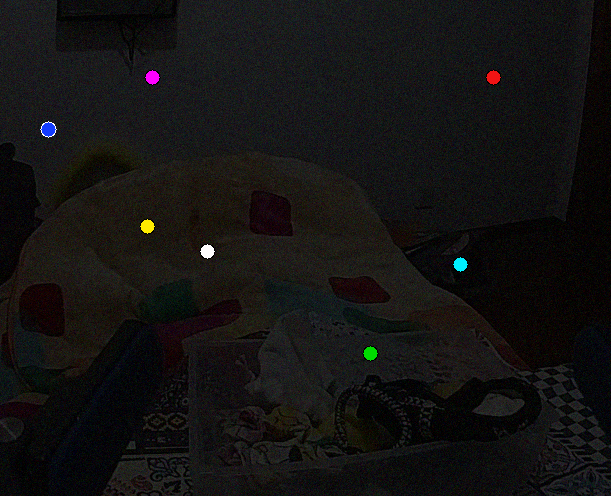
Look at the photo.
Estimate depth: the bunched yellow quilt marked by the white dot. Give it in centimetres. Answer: 86.4
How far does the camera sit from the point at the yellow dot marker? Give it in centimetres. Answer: 87.5
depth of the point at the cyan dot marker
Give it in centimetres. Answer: 174.8
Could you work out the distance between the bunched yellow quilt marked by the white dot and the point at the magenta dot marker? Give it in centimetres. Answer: 96.2
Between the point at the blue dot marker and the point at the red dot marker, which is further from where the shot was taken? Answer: point at the red dot marker
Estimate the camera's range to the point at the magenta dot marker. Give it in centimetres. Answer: 155.3
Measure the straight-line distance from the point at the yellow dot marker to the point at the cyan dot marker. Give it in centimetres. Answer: 122.3
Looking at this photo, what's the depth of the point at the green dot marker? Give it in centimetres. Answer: 53.0
